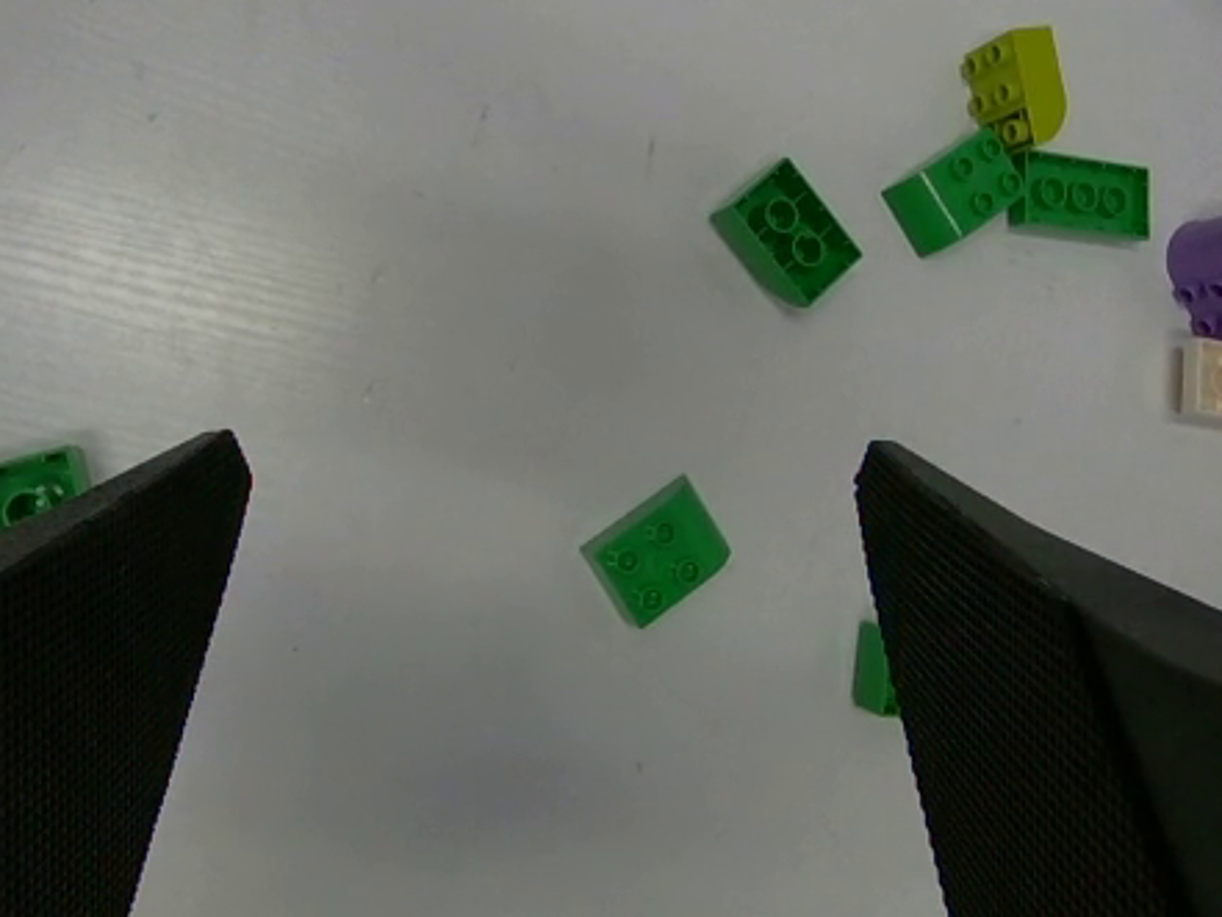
To have a horizontal scan of the image reach the bright green lego @ 774,223 before the partly hidden green brick @ 12,491, should it begin at the left or right edge? Answer: right
Is it false or true that the partly hidden green brick @ 12,491 lies on the side of the bright green lego @ 774,223 opposite the right? Answer: true
